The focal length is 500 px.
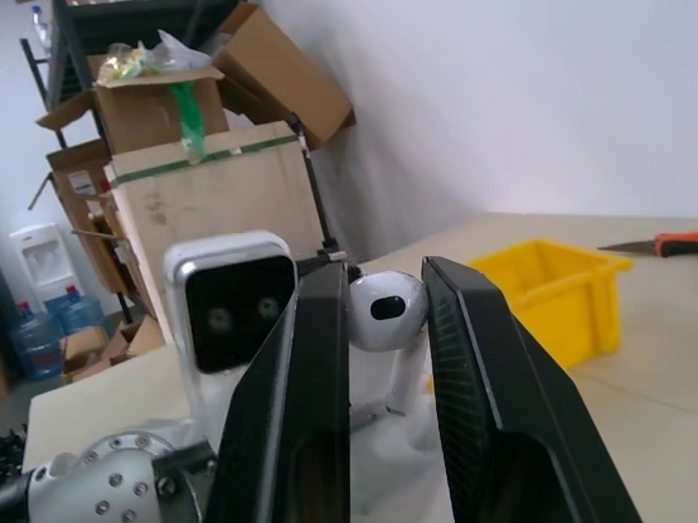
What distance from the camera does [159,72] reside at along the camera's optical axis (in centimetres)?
101.3

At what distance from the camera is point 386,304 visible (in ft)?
0.310

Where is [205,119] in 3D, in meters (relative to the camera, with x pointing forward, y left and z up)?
(1.108, 0.319, 0.318)

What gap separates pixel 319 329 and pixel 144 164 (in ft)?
3.548

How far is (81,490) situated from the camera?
0.221 meters

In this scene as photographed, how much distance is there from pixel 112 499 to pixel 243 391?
7.80 inches

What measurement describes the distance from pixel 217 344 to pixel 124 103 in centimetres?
99.6

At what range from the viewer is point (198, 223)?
1.123 meters

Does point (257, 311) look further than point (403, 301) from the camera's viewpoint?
Yes

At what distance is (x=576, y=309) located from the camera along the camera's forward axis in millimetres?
404

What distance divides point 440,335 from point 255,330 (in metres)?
0.121

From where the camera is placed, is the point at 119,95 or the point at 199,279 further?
the point at 119,95

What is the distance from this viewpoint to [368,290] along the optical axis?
96mm

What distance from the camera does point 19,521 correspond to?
21.7 centimetres

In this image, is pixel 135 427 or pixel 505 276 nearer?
pixel 135 427

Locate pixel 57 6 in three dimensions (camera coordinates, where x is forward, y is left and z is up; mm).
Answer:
(1137, 671, 586)

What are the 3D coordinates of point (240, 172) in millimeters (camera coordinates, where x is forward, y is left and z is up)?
(1152, 252, 207)

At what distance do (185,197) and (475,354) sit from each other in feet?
3.631

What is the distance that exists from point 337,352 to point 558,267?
1.556 ft

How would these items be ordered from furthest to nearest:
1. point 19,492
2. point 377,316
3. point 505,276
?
point 505,276
point 19,492
point 377,316

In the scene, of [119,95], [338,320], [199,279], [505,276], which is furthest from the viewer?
[119,95]

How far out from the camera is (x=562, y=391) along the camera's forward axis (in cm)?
6.4

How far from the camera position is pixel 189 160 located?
108.6 centimetres
